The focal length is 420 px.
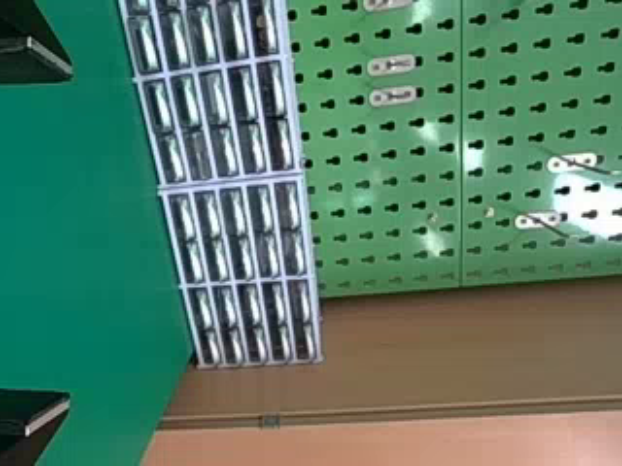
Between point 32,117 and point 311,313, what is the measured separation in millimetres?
492

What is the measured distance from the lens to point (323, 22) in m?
0.70

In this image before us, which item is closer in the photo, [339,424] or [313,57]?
[339,424]

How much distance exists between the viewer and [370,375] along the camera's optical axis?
0.70 meters

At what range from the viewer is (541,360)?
696 millimetres

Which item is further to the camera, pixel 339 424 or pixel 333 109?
pixel 333 109

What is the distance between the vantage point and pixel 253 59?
572 millimetres

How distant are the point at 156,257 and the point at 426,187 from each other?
48.5 centimetres

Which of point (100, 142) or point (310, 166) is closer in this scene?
point (100, 142)

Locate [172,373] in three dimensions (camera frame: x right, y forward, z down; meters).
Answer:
(-0.217, 0.636, 0.220)

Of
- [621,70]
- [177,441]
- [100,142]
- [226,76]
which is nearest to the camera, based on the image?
[100,142]

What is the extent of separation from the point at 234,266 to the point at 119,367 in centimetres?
24.1

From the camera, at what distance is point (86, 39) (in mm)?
473

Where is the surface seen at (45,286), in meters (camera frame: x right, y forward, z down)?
(-0.247, 0.369, 0.050)

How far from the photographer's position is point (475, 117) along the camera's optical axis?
741 mm

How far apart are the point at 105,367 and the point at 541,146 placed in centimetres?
75.7

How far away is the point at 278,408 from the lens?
0.65 meters

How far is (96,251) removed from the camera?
0.46 metres

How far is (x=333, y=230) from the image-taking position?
2.667 feet

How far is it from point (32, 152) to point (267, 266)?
1.262ft

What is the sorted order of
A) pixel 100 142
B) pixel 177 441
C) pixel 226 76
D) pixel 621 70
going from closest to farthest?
1. pixel 100 142
2. pixel 226 76
3. pixel 177 441
4. pixel 621 70

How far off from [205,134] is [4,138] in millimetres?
300

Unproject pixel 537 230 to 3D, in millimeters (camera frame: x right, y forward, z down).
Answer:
(412, 802, -5)
